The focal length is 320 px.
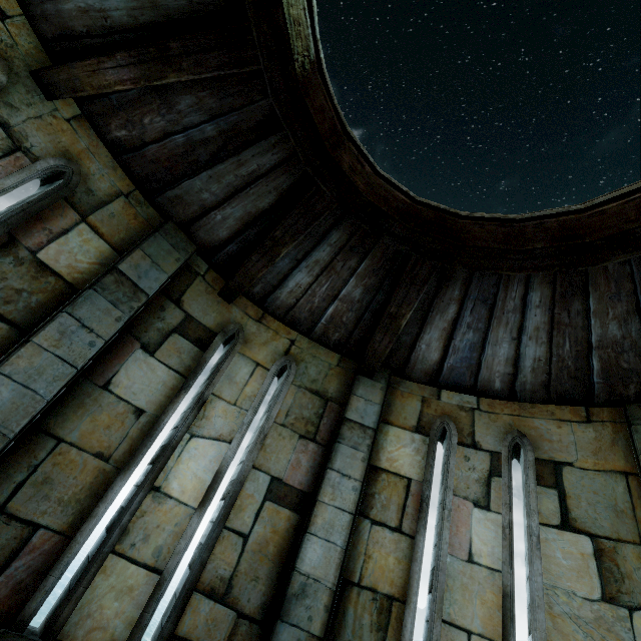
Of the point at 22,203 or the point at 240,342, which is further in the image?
the point at 240,342

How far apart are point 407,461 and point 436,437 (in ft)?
1.83

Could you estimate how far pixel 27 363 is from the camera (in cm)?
298

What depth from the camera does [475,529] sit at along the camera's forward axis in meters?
3.75

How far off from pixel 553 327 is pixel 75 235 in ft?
17.4

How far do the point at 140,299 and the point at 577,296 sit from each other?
4708 mm

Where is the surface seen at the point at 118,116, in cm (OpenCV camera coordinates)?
(-214, -217, 341)

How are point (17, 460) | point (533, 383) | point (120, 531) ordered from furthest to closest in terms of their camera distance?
1. point (533, 383)
2. point (120, 531)
3. point (17, 460)

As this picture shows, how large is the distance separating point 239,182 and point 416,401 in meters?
3.88

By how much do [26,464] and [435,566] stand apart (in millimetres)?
4287

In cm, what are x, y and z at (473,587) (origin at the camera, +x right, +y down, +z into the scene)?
(163, 284, 342)

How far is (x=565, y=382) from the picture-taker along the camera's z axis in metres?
4.00

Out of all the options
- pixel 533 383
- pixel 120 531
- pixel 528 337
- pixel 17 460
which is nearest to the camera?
pixel 17 460

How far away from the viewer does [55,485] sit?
305 centimetres

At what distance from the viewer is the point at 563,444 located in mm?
4027

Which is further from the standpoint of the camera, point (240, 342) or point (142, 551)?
point (240, 342)

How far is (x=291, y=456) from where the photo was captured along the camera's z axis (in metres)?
4.23

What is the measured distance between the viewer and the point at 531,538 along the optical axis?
354 cm

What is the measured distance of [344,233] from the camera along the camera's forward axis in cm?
351

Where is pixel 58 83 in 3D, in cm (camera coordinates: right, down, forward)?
(-249, -225, 304)

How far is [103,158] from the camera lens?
377cm

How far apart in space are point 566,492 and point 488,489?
2.66ft
